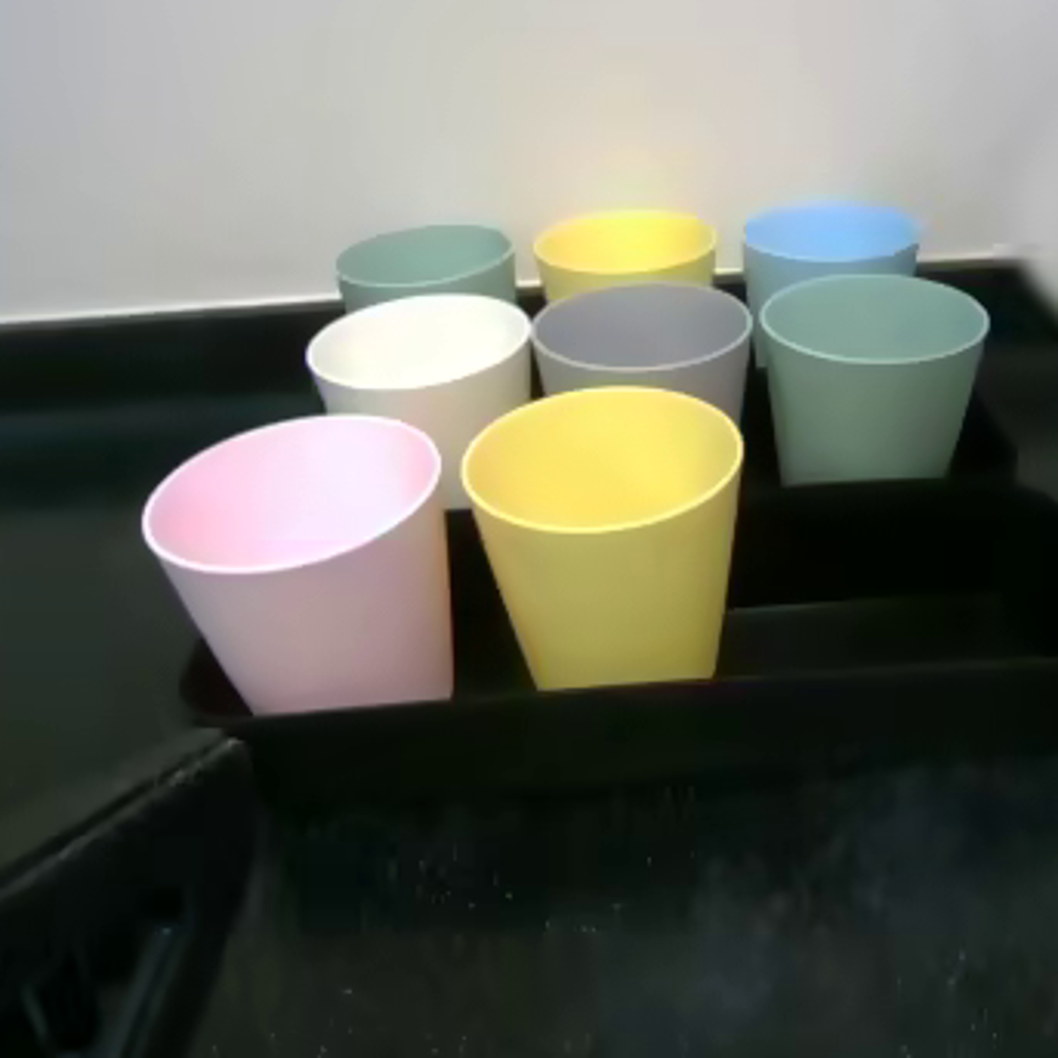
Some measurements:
To drag the pink cup at (297, 516) away from the blue cup at (859, 226), should I pull it leftward in the picture?

yes

If a sensor reports each object's distance from the lens in meters, which reading would be lower, the blue cup at (859, 226) or the pink cup at (297, 516)?

the pink cup

Turn the picture a quarter turn clockwise: would the blue cup at (859, 226) be above or below the pink cup at (297, 516)?

below

